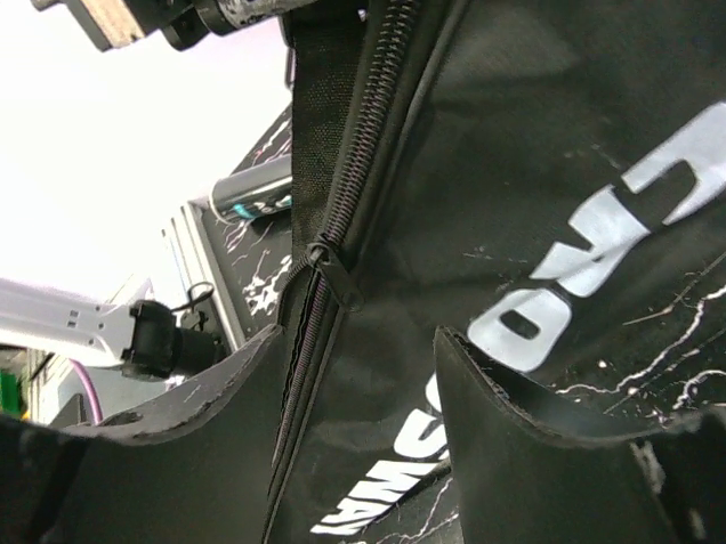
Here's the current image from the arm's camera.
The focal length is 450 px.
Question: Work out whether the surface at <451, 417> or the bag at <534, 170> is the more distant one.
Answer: The more distant is the bag at <534, 170>.

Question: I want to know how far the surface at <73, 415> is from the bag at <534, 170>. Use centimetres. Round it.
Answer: It's about 91 cm.

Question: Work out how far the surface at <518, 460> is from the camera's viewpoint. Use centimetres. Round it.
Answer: The surface at <518, 460> sits about 6 cm away.

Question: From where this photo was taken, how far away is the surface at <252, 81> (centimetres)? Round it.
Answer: It's about 68 cm away.

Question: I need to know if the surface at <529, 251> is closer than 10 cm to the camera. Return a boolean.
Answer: False

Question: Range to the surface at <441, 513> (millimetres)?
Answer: That's 377 mm.

